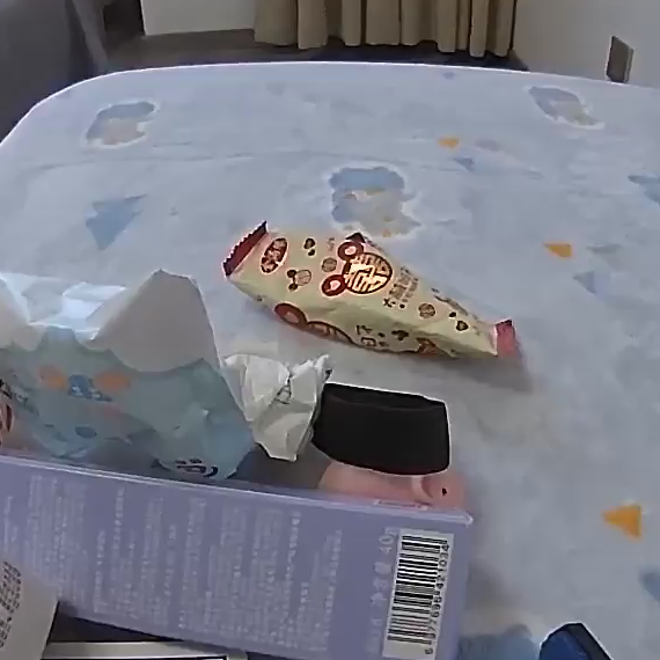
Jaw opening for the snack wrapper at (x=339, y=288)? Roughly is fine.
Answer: 4 cm.
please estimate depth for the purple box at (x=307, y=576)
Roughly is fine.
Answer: 18 cm.
